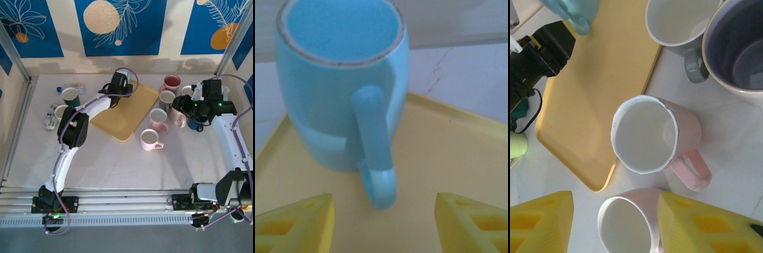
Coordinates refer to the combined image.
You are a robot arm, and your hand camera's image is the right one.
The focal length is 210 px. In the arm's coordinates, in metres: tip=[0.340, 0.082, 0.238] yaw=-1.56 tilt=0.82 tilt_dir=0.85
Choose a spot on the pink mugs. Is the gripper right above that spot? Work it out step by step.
Pink mugs: pixel (648, 137)
Going straight down, the gripper lands at: (722, 159)
Offset right in the picture ≈ -0.087 m
Offset up in the picture ≈ 0.028 m
Picture right, in the arm's axes = (cos(yaw), sin(yaw)) = (cos(-1.56), sin(-1.56)) = (0.011, -1.000)
Picture up, in the arm's axes = (-sin(yaw), cos(yaw)) = (1.000, 0.011)
Move = offset right * picture right + offset up * picture up = -0.087 * (0.011, -1.000) + 0.028 * (1.000, 0.011) = (0.027, 0.087) m
Goal = tip + move = (0.340, 0.082) + (0.027, 0.087) = (0.367, 0.169) m
Length of the move = sqrt(0.027^2 + 0.087^2) = 0.091 m
Lined up (within 0.02 m)? 0.091 >= 0.02, so no
